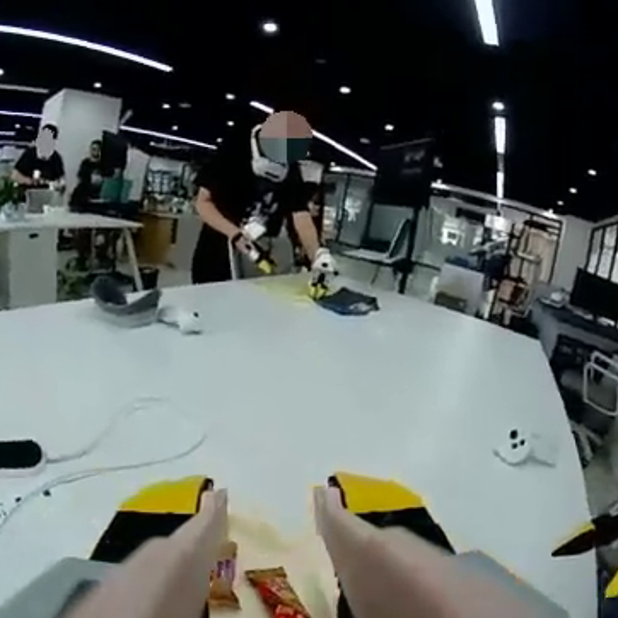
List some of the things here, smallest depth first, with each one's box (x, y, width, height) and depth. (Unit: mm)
brown snack packet: [207, 541, 34, 68]; 219 mm
white vr controller: [493, 429, 65, 37]; 450 mm
dark folded cloth: [316, 287, 63, 29]; 1276 mm
black computer monitor: [99, 131, 31, 47]; 3266 mm

